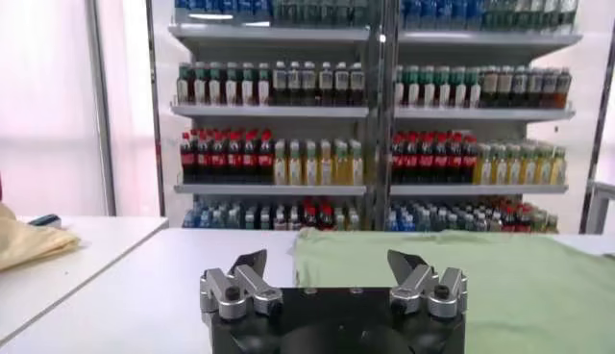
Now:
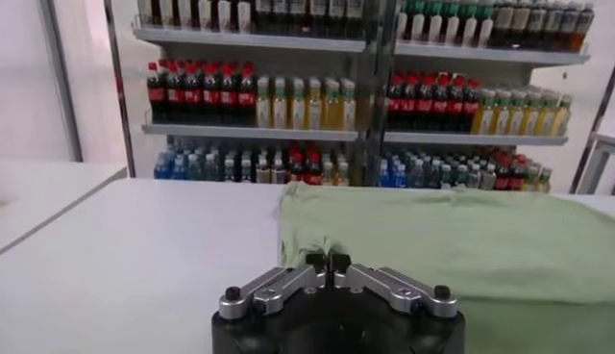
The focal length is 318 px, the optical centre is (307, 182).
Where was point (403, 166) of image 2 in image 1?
[411, 217]
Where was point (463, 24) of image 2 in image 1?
[454, 90]
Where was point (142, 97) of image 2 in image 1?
[176, 162]
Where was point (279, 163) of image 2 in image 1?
[295, 216]
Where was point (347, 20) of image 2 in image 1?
[351, 92]
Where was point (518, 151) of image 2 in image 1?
[524, 200]
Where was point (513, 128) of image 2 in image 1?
[512, 178]
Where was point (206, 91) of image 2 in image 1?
[230, 155]
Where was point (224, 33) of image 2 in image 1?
[246, 106]
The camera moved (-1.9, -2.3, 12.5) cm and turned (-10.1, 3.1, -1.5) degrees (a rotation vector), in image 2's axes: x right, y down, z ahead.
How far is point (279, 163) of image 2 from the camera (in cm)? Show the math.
Match in image 1: (295, 216)
Lens distortion: small
Without the rotation = (295, 216) rotated by (10.1, -3.1, 1.5) degrees = (278, 159)
Shift in y = 159 − 163 = -4 px, too small to triangulate
Depth ≈ 141.2 cm
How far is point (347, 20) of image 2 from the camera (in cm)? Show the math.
Match in image 1: (351, 92)
Lens distortion: small
Without the rotation = (351, 92) rotated by (10.1, -3.1, 1.5) degrees = (339, 29)
Shift in y = 29 − 20 = 9 px, too small to triangulate
Depth ≈ 128.1 cm
